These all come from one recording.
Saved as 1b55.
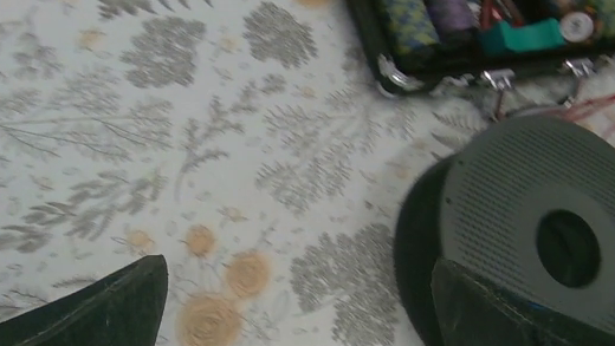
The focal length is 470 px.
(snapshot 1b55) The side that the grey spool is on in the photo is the right.
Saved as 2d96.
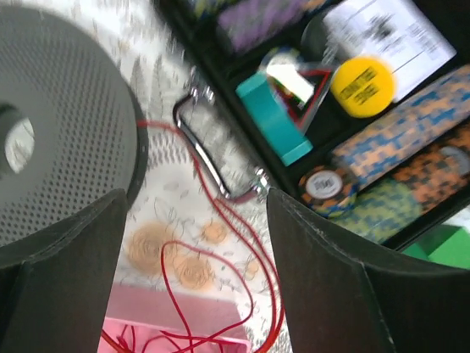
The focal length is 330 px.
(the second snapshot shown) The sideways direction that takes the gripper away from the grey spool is right.
